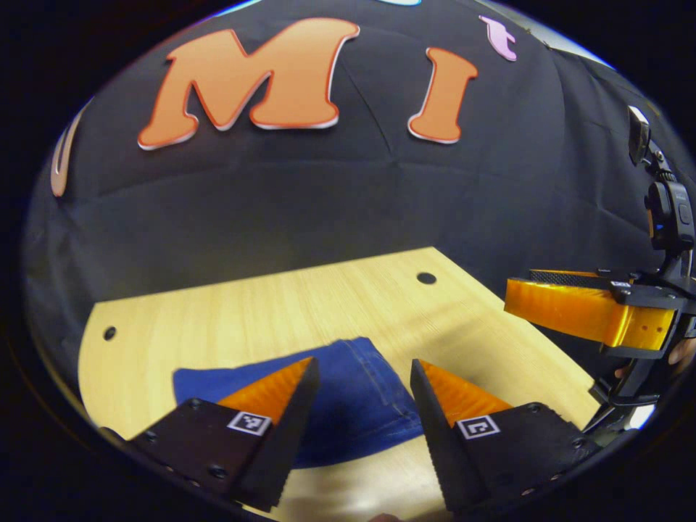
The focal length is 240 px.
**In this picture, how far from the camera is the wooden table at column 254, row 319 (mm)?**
408

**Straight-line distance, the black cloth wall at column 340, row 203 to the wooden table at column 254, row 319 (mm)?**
289

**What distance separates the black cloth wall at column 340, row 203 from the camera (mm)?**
348

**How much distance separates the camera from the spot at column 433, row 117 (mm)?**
271

